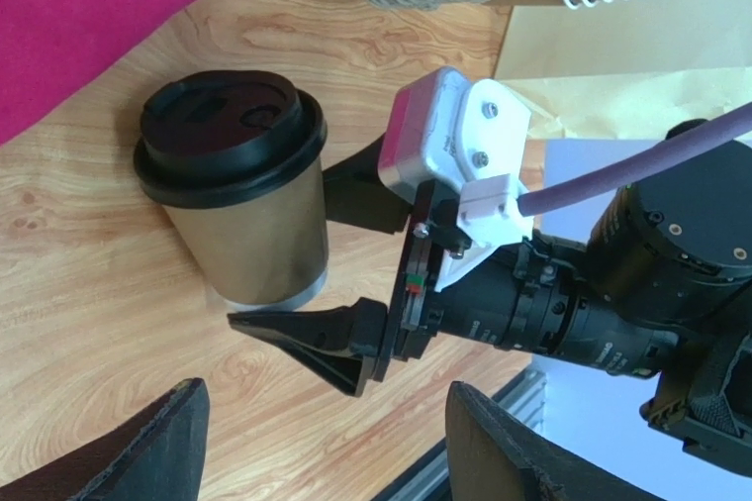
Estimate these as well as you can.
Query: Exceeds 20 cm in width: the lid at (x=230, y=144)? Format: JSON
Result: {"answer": false}
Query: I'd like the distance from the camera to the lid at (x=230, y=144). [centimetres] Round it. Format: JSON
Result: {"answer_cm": 26}
